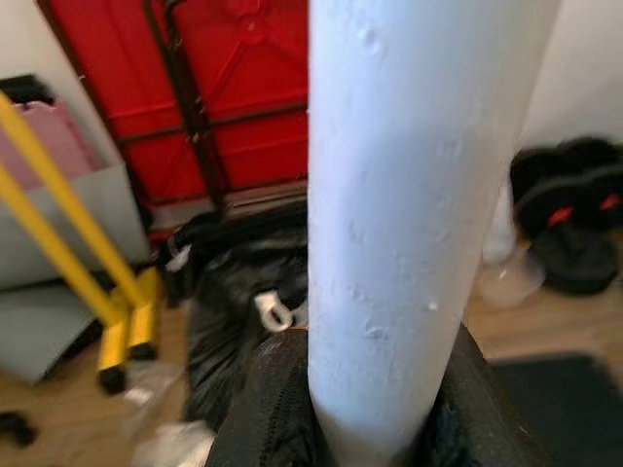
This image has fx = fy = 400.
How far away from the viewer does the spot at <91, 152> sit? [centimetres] 109.4 cm
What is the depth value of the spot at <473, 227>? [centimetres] 6.6 cm
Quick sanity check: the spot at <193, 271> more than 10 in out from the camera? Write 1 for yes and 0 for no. 1
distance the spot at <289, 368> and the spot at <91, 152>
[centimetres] 121.2 cm
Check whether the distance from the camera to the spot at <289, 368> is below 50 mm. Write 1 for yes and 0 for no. 0
